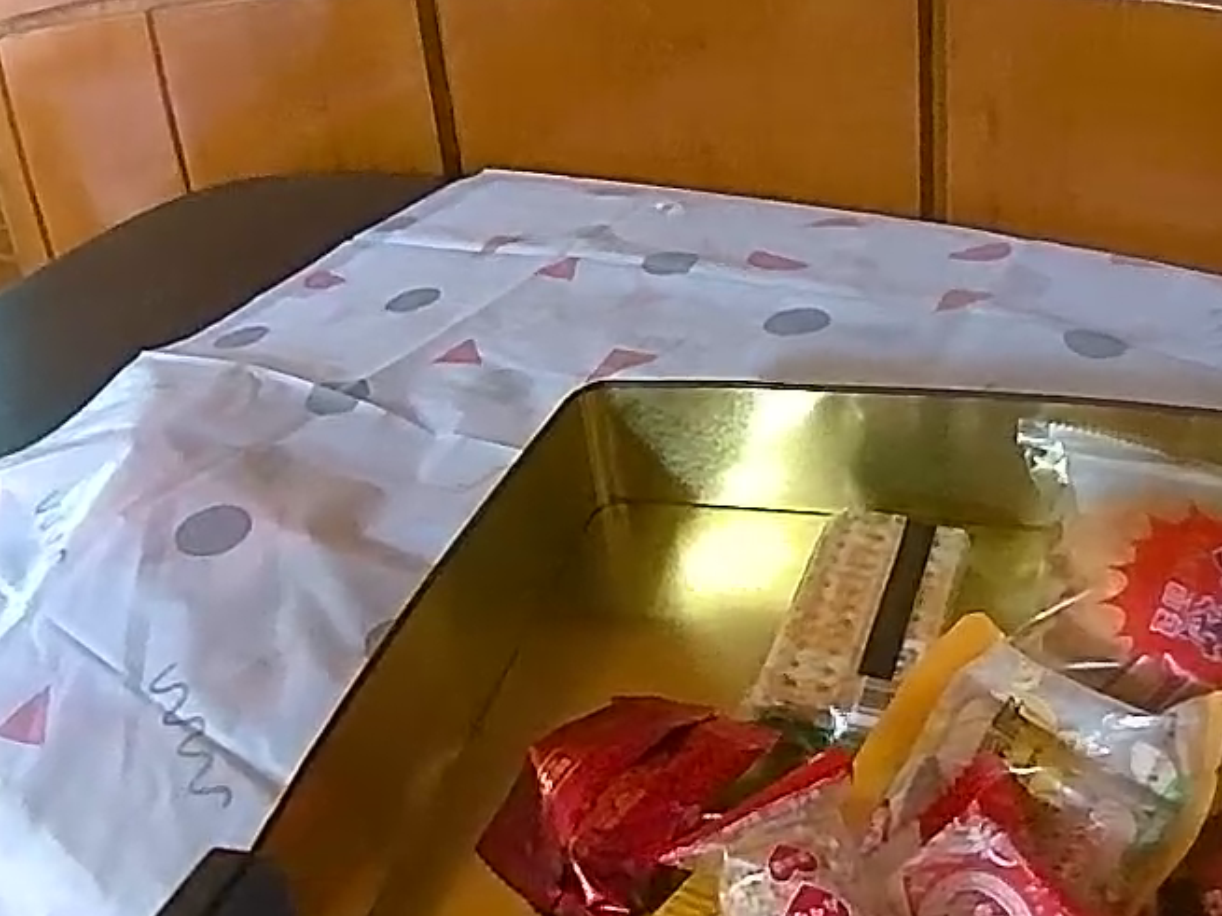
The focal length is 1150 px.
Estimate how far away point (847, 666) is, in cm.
31.7
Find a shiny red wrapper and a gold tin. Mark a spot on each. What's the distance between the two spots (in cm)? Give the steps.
Shiny red wrapper: pixel (605, 797), depth ≈ 27.1 cm
Gold tin: pixel (637, 553), depth ≈ 40.4 cm
Gap across the image ≈ 5.6 cm
Depth gap = 40.4 - 27.1 = 13.3 cm
Straight-line distance = sqrt(gap across the image^2 + depth gap^2) = sqrt(5.6^2 + 13.3^2) = 14.4 cm
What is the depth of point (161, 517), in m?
0.404
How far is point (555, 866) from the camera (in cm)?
26.9
